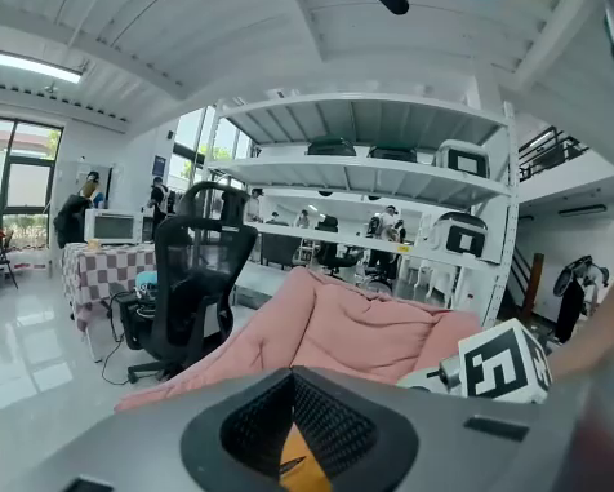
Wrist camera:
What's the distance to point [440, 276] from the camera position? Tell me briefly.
Roughly 357 centimetres from the viewpoint.
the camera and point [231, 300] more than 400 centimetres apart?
no
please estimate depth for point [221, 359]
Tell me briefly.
Its depth is about 45 centimetres.
